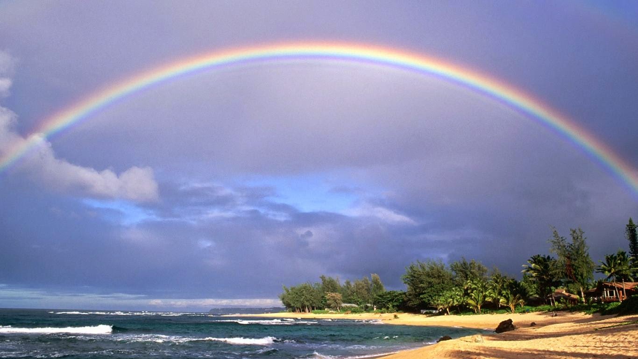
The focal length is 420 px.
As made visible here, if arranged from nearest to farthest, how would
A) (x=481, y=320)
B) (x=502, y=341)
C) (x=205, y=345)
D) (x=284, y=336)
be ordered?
(x=502, y=341)
(x=205, y=345)
(x=284, y=336)
(x=481, y=320)

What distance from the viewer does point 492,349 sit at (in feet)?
61.1

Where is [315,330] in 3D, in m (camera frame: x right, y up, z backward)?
(-0.54, -20.47, -56.53)

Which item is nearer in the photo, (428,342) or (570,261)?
(428,342)

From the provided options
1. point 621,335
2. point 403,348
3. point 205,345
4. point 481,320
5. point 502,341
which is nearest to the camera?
point 621,335

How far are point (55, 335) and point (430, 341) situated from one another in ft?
133

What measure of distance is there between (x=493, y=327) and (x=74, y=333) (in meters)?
52.3

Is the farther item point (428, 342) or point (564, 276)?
point (564, 276)

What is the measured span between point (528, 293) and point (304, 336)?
43760 millimetres

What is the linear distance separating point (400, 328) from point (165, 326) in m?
39.3

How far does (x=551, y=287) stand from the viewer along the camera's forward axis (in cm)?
6112

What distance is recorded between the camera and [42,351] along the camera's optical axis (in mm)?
31531

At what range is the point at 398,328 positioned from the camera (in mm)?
57031

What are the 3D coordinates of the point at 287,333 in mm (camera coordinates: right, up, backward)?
(-3989, -19244, -52031)

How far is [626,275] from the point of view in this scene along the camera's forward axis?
5422cm

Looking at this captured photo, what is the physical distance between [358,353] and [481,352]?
1301 cm

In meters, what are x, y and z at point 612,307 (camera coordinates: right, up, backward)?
(26.40, -11.51, -37.59)

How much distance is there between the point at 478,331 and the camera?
1745 inches

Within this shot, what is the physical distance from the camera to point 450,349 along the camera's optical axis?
20078 millimetres

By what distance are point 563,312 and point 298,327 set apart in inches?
1432

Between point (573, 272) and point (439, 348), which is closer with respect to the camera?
point (439, 348)

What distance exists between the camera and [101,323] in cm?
7794

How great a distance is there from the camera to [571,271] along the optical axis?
48531 mm
